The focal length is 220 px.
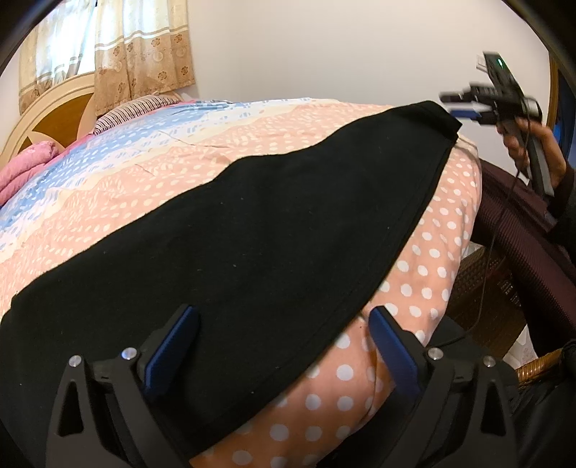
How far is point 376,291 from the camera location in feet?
0.400

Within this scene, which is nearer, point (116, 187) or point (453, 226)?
point (453, 226)

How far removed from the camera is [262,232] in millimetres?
137

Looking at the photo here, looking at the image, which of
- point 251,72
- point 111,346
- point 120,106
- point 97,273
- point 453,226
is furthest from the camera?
point 251,72

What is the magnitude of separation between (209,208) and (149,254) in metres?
0.052

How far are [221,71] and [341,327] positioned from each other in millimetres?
2260

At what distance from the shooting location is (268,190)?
16.3cm

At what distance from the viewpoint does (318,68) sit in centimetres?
114.6

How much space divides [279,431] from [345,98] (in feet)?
5.210

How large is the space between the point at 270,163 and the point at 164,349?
0.164 meters

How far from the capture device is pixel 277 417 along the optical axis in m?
0.080

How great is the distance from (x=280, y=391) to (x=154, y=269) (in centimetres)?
9.5

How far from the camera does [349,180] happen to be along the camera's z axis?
0.573 feet

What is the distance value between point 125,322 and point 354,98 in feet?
5.079

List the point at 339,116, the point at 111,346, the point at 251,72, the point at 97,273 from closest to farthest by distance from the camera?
the point at 111,346 → the point at 97,273 → the point at 339,116 → the point at 251,72

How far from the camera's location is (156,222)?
0.137 m

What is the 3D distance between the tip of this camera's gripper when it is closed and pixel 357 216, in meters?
0.080

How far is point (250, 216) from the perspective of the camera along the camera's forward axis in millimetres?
145

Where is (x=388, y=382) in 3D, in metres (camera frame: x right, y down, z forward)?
(0.055, 0.070, 0.089)

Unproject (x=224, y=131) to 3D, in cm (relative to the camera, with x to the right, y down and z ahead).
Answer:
(-11.5, -23.3, 39.7)

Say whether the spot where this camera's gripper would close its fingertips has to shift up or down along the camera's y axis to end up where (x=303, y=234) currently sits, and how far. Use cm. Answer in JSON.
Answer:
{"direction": "up", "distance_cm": 4.2}

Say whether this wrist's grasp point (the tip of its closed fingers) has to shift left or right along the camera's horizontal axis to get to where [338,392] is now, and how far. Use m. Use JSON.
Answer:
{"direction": "right", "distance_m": 0.028}

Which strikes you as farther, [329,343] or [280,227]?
[280,227]

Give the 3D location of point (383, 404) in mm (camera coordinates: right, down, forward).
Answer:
(52, 81, 84)

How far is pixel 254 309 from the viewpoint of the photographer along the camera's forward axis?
107 millimetres

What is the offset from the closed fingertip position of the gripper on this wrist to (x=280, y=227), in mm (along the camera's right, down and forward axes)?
(0, -47, 11)

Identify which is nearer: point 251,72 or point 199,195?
point 199,195
